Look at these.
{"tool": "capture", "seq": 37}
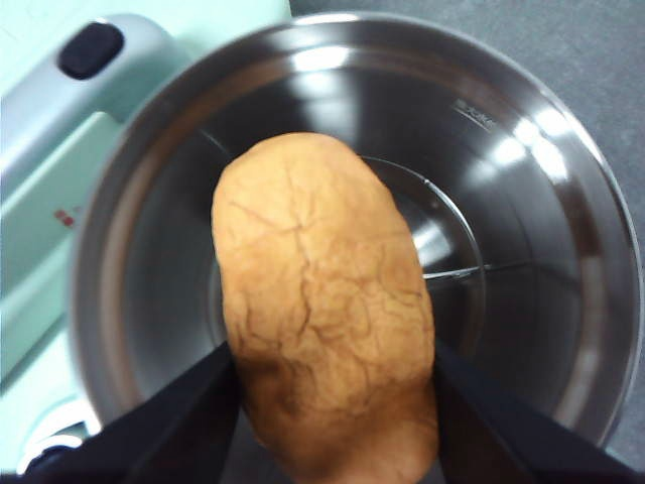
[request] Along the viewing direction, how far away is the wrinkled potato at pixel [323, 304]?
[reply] Approx. 95 mm
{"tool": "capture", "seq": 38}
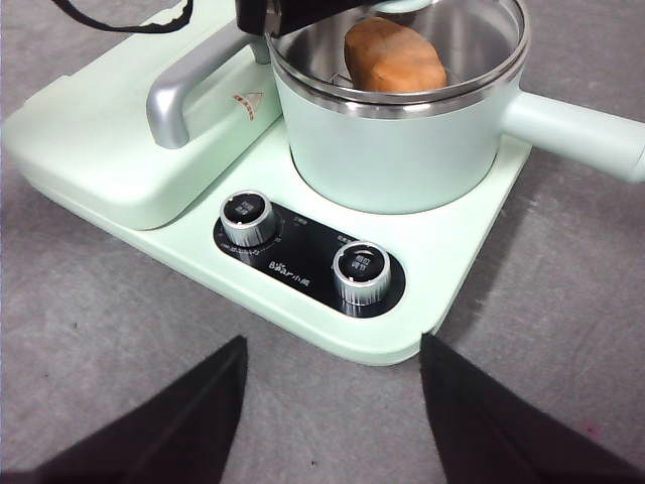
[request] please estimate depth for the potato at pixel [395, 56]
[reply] Approx. 273 mm
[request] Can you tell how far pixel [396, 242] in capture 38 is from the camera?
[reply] Approx. 291 mm
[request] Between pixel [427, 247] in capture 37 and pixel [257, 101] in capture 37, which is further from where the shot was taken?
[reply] Pixel [427, 247] in capture 37
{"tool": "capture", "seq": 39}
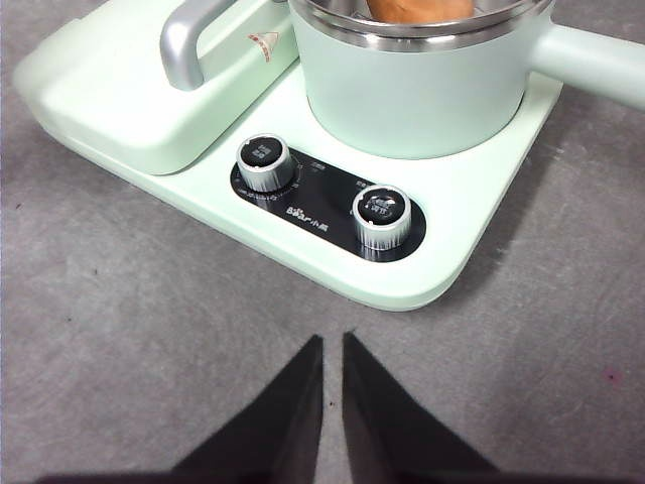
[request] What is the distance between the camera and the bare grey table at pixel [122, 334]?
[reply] Approx. 309 mm
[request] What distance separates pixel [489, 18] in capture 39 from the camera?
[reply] Approx. 222 mm
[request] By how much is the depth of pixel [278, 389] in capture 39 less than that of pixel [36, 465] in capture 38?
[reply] 186 mm
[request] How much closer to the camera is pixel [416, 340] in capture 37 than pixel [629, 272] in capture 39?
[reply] 199 mm
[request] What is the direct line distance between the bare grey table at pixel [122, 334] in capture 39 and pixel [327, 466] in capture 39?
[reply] Approx. 162 mm
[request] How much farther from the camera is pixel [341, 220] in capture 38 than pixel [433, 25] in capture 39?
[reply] 86 mm
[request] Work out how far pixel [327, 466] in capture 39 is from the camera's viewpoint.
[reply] Approx. 253 mm
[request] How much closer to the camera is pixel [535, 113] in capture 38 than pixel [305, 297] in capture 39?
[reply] 47 mm
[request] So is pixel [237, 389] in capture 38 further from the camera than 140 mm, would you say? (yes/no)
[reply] No
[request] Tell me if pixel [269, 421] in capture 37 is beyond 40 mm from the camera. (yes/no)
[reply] Yes
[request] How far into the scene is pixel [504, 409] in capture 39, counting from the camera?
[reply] Approx. 260 mm
